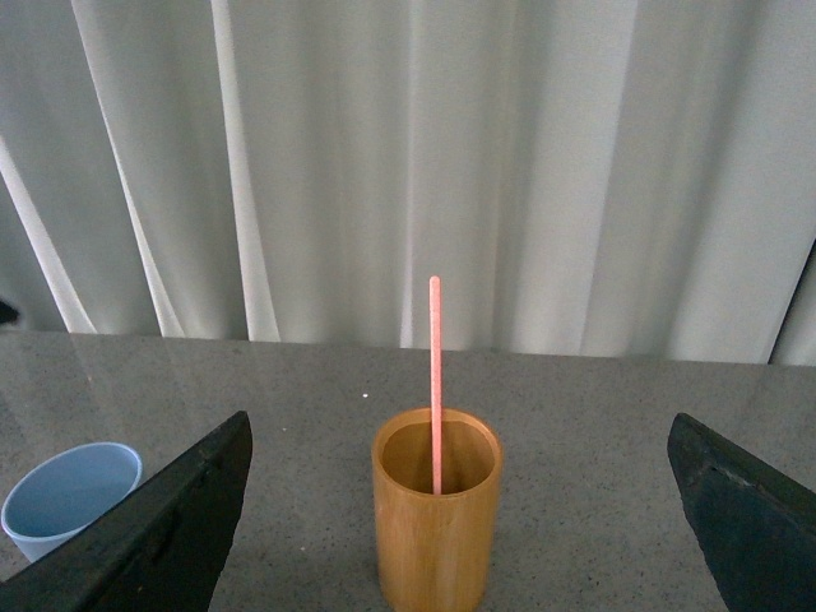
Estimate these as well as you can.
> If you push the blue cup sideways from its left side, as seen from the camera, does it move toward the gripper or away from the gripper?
toward the gripper
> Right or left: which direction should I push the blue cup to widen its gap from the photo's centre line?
left
